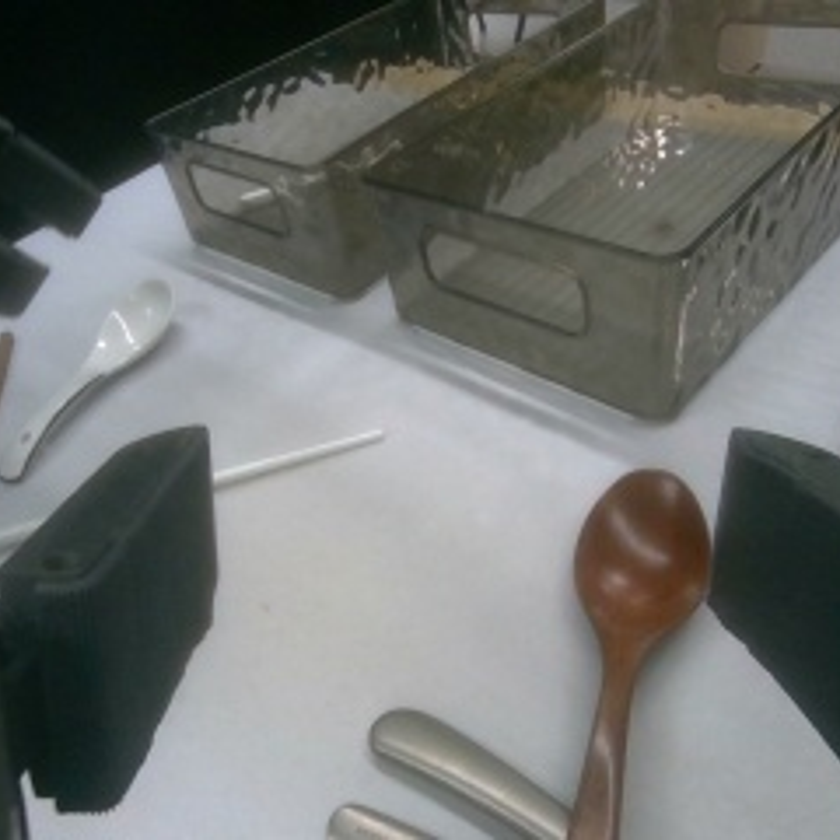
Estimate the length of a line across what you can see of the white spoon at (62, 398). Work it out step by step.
Actual size: about 12.3 cm
Edge pixels: (0, 461), (171, 290)
Apparent size = sqrt((171 - 0)^2 + (461 - 290)^2) = 242 px
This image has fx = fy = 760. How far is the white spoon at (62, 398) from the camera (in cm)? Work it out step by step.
Distance = focal length * actual size / apparent size = 760 * 12.3 / 242 = 38.6 cm
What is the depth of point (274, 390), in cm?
36.3
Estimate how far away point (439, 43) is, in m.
0.59
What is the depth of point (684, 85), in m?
0.47
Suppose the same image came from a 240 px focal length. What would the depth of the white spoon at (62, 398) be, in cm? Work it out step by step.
Distance = focal length * actual size / apparent size = 240 * 12.3 / 242 = 12.2 cm
